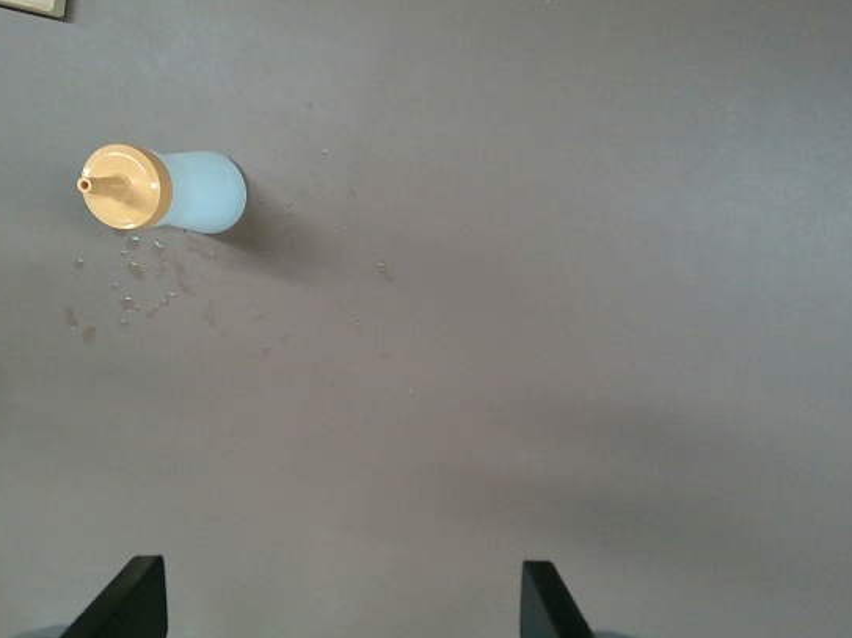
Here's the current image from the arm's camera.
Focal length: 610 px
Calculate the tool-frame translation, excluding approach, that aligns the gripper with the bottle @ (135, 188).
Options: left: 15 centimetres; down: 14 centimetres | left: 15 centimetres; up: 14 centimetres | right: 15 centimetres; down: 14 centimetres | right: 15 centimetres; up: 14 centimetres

left: 15 centimetres; up: 14 centimetres

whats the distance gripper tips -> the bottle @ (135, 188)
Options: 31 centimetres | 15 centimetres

31 centimetres

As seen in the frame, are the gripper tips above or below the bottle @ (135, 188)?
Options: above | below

below

